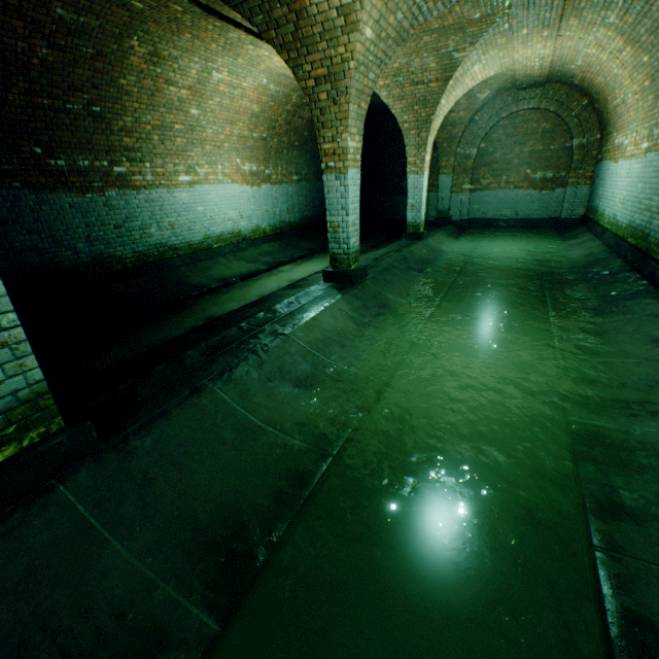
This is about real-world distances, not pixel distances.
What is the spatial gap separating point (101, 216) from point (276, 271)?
4167 mm

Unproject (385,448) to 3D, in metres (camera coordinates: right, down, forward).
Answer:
(0.48, 1.03, 2.84)

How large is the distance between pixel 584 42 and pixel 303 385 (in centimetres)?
971

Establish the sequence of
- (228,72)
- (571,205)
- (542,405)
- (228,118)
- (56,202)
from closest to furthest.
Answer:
(542,405)
(56,202)
(228,72)
(228,118)
(571,205)

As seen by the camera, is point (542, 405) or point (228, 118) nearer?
point (542, 405)

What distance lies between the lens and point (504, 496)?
235cm

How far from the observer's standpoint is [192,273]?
327 inches

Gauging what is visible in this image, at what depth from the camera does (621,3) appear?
209 inches

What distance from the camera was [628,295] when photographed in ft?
16.4

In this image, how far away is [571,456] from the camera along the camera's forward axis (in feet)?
8.41

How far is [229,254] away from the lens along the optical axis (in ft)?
31.6

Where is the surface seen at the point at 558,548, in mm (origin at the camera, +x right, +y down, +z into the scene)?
(1393, 1331, 2004)

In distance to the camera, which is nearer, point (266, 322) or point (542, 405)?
point (542, 405)

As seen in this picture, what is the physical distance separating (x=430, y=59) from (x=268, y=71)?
12.6 ft

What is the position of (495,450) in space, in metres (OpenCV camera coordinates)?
(1.39, 1.01, 2.75)

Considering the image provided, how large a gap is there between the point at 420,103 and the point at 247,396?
28.7 feet

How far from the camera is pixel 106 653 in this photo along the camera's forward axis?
1.54 m

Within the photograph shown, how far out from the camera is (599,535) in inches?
76.1

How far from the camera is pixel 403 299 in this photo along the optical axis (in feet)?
19.5

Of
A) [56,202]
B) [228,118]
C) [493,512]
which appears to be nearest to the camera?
[493,512]

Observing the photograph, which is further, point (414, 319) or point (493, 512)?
point (414, 319)

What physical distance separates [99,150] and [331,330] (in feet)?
20.0

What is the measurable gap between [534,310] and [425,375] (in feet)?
9.81
